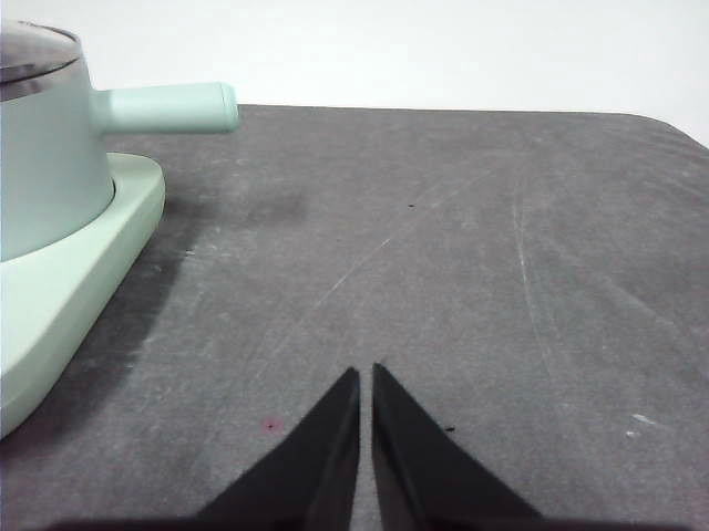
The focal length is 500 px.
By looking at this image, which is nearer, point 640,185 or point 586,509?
point 586,509

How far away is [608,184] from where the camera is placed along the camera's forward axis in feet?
1.67

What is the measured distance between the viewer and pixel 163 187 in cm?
36.0

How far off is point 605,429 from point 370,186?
304 mm

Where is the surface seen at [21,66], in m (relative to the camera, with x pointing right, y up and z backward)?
(-0.163, 0.094, -0.238)

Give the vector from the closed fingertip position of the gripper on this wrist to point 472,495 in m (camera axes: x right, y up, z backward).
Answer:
(0.014, -0.003, 0.053)

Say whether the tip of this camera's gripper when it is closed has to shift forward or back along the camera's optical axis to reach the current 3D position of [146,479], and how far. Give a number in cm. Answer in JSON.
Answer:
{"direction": "forward", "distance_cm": 10.0}

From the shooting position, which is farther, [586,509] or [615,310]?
[615,310]

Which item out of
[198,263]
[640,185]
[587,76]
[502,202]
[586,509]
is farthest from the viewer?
[587,76]

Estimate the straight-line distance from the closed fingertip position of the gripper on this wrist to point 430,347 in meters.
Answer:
0.18

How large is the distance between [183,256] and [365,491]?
0.23 metres

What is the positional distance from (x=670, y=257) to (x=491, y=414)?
0.782 feet

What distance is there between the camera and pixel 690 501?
0.22m

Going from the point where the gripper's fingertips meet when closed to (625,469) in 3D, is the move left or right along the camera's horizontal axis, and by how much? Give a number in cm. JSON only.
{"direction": "right", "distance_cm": 12.3}

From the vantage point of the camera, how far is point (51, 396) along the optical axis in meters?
0.26

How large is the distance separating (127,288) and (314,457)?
0.30m

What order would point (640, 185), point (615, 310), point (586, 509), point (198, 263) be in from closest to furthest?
point (586, 509) < point (615, 310) < point (198, 263) < point (640, 185)

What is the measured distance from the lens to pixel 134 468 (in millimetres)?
228

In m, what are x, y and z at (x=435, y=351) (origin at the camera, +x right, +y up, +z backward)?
(0.043, -0.052, -0.299)

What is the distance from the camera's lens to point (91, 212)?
0.30 metres

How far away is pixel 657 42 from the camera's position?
0.64m

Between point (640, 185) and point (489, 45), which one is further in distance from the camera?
point (489, 45)

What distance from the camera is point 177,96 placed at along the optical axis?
30.3 cm

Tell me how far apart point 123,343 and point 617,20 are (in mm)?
666

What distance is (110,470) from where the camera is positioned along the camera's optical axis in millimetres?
226

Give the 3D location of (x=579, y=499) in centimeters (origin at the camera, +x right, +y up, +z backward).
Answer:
(9.6, -10.5, -22.4)

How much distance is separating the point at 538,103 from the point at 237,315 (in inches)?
21.60
